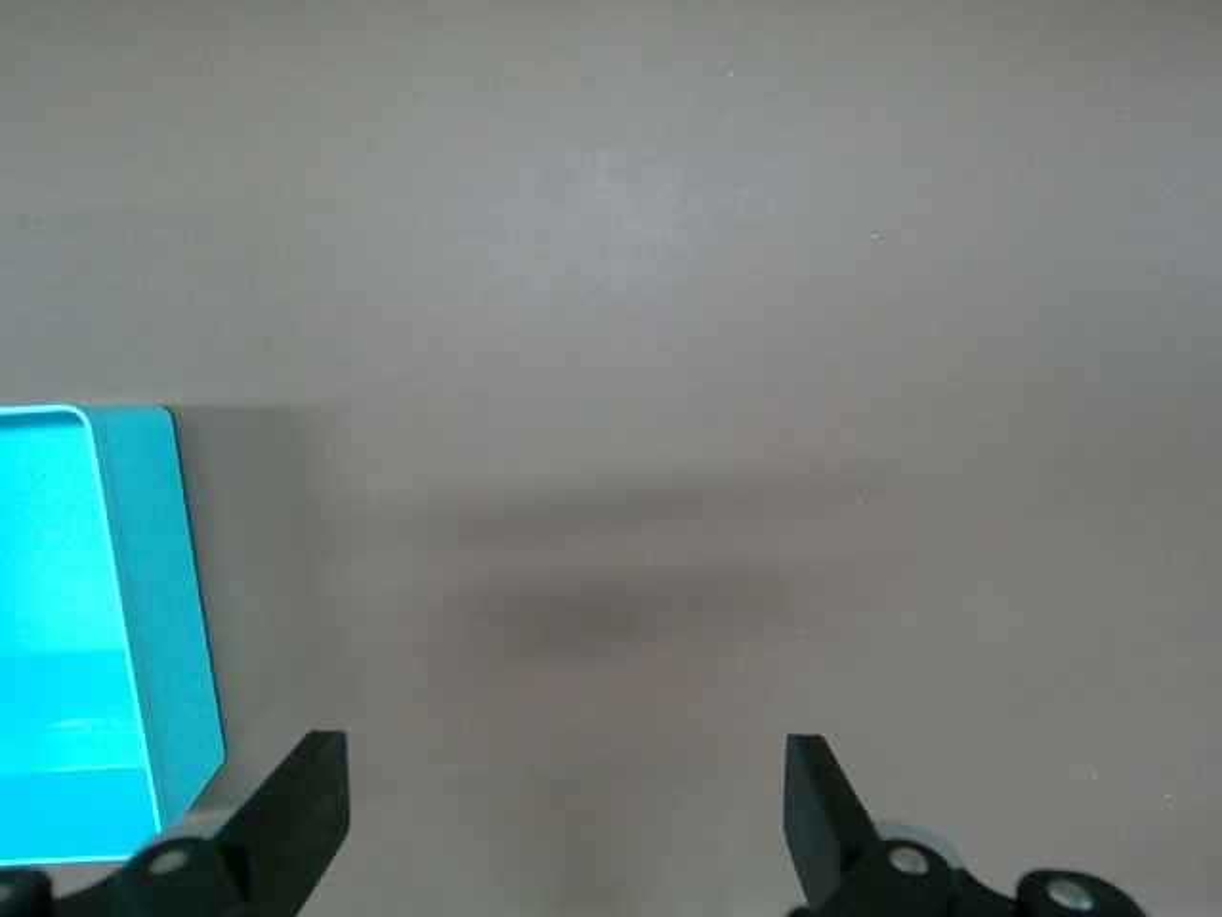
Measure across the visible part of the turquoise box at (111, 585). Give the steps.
True size ~ 32.5 cm
Edges: (111, 407), (111, 858)
Apparent size = 858 - 407 = 451 px
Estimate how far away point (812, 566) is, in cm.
58.2
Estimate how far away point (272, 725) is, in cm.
60.9
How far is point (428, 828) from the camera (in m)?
0.627
